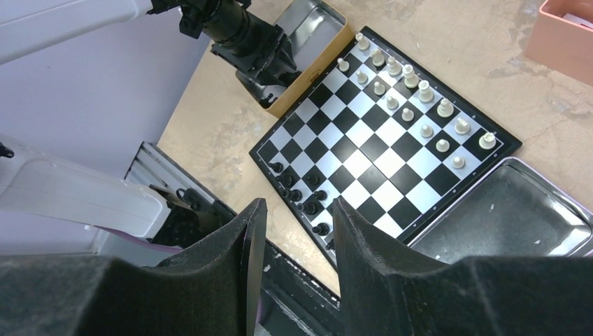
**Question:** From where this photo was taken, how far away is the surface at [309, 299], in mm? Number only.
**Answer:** 452

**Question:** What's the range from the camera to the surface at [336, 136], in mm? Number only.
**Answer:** 463

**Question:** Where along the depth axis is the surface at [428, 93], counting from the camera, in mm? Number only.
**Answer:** 399

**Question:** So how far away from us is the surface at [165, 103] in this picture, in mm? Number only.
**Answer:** 686

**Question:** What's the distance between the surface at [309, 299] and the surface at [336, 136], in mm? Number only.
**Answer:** 248

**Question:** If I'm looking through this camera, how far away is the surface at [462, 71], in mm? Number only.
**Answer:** 413

